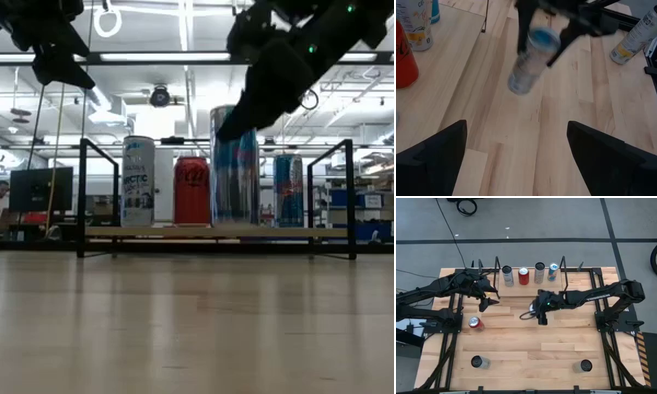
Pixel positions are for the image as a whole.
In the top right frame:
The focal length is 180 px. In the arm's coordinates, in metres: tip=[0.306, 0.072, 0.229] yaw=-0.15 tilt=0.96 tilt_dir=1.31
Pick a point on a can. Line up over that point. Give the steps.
Can: at (529, 60)
Where the gripper would land: (491, 187)
Gap right in the image ≈ 0.039 m
Gap up in the image ≈ 0.156 m
Image right, in the arm's axes = (cos(yaw), sin(yaw)) = (cos(-0.15), sin(-0.15)) = (0.989, -0.149)
Image up, in the arm's axes = (-sin(yaw), cos(yaw)) = (0.149, 0.989)
Move = gap right * image right + gap up * image up = 0.039 * (0.989, -0.149) + 0.156 * (0.149, 0.989) = (0.062, 0.148) m
Goal = tip + move = (0.306, 0.072) + (0.062, 0.148) = (0.368, 0.220) m
Length of the move = sqrt(0.062^2 + 0.148^2) = 0.160 m
Lined up already (within 0.02 m)? 0.160 >= 0.02, so no
